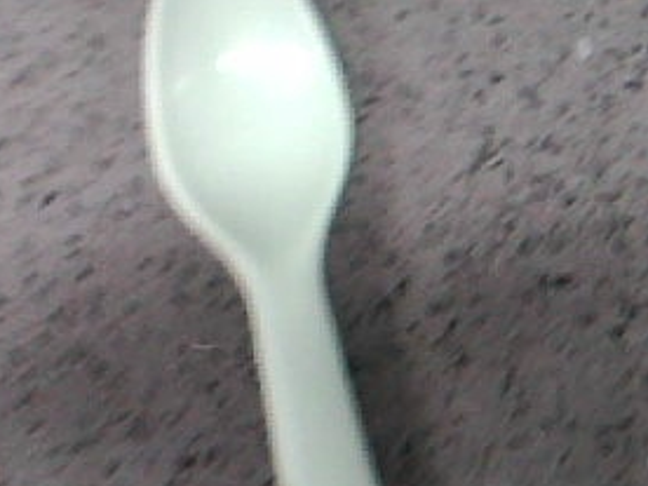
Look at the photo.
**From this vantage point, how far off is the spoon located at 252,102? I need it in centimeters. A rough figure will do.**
19 cm.

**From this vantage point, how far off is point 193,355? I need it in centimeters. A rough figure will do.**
20 cm.

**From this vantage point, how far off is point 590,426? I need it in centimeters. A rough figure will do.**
20 cm.

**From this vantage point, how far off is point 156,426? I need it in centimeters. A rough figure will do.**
20 cm.

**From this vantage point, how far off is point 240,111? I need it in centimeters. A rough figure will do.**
19 cm.

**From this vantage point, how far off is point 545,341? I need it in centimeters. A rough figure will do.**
20 cm.

